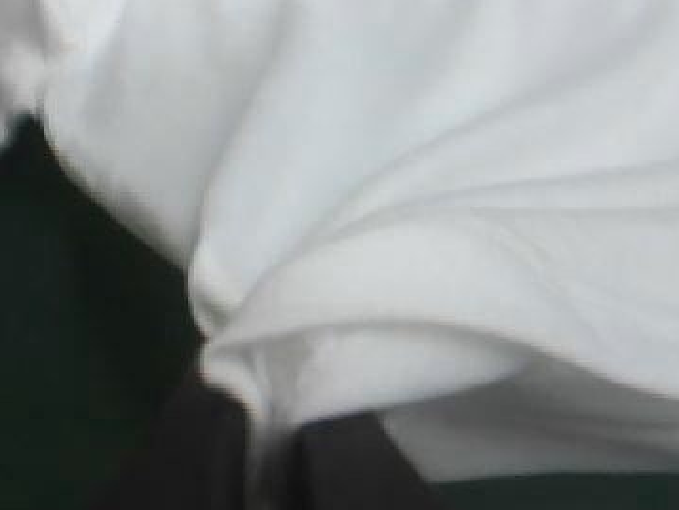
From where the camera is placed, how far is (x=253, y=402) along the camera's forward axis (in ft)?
0.339

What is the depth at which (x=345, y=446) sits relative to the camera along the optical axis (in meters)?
0.091

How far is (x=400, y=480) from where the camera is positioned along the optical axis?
0.285 feet

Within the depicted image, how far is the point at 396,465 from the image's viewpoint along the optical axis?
3.53 inches

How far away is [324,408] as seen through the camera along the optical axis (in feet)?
0.324

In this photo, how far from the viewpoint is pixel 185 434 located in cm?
9.3

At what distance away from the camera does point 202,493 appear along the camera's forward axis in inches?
3.26

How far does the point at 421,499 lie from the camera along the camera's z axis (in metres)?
0.084
